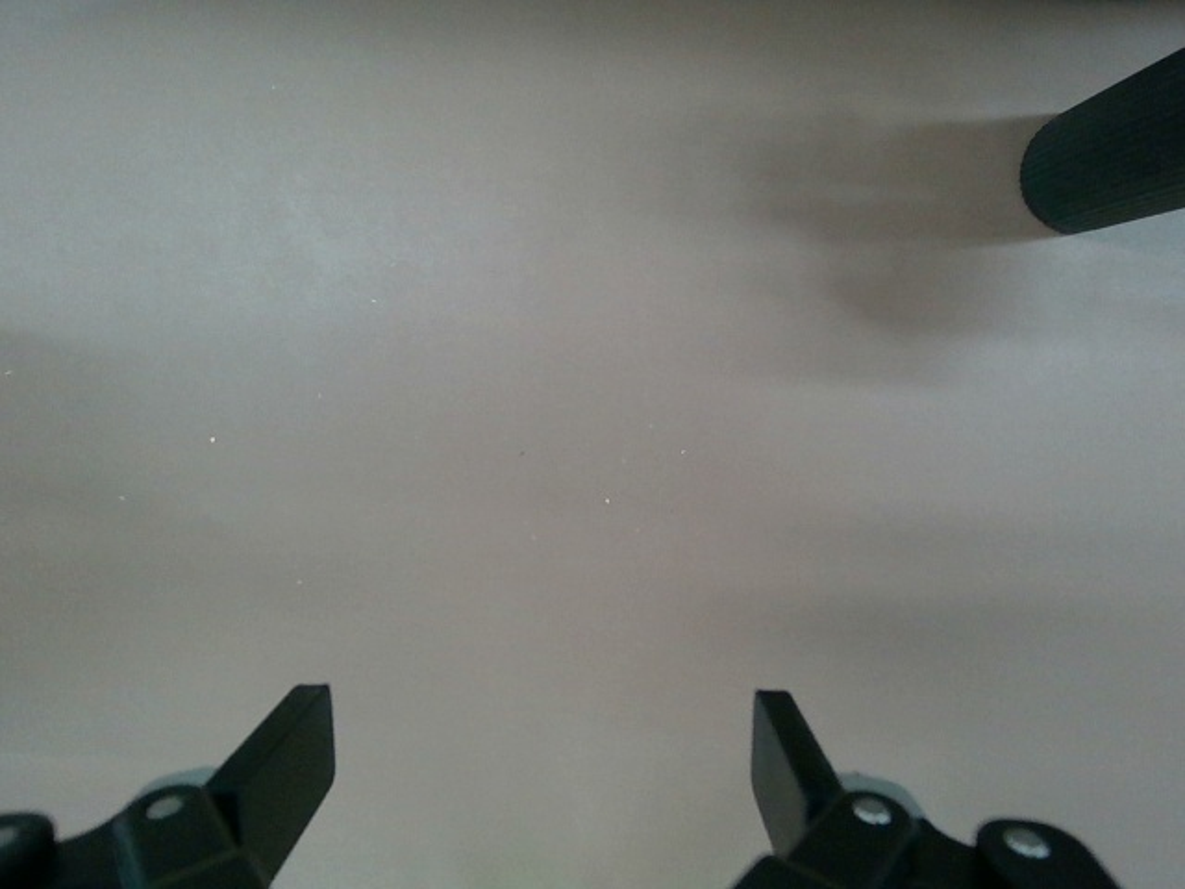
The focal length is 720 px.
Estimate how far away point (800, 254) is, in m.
0.586
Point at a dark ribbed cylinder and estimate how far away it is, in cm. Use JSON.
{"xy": [1104, 165], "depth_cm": 44.6}
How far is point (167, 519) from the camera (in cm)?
64.0
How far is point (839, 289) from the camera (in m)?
0.589
